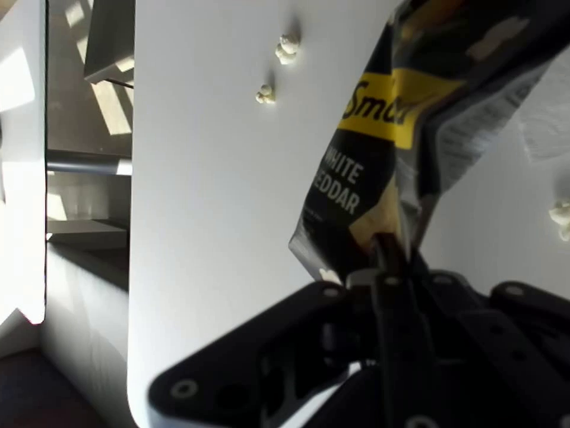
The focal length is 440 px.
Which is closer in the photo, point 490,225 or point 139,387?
point 490,225

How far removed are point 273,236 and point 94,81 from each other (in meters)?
1.376

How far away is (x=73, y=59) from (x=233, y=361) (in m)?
3.434

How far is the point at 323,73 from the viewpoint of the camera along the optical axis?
34.0 cm

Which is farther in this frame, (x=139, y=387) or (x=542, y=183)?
(x=139, y=387)

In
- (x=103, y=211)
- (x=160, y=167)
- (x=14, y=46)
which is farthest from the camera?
(x=103, y=211)

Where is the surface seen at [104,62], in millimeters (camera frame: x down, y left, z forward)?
(-469, 554, 1386)

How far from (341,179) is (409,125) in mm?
38

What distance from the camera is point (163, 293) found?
54.8 centimetres

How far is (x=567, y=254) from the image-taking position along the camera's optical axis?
21.0 centimetres

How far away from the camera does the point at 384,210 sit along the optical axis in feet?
0.507

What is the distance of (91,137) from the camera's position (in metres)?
2.764

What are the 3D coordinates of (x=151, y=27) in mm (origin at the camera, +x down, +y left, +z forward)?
(-241, 172, 576)

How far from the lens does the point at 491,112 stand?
131mm

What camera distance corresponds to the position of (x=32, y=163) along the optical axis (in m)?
1.059

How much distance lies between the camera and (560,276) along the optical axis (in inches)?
8.35

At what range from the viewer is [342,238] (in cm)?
16.7

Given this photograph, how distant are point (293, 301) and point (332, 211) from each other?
0.198 feet

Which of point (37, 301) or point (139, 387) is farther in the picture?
point (37, 301)

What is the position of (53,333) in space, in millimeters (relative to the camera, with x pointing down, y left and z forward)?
(473, 914, 1786)

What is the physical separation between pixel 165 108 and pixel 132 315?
0.288 m

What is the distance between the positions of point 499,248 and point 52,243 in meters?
2.068

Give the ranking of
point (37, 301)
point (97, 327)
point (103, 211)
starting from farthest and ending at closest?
point (103, 211) → point (97, 327) → point (37, 301)
